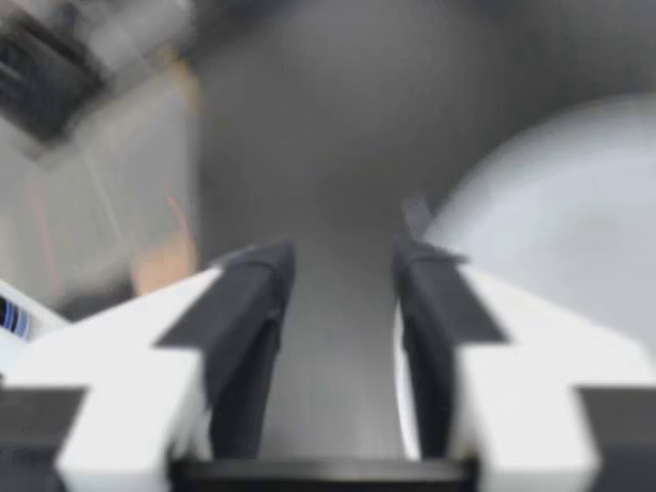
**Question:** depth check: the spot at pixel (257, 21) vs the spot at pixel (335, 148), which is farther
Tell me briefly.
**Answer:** Farther: the spot at pixel (257, 21)

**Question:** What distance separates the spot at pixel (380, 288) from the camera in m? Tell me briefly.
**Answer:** Depth: 0.449 m.

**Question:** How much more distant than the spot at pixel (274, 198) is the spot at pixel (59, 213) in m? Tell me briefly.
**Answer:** The spot at pixel (59, 213) sits 0.170 m further back.

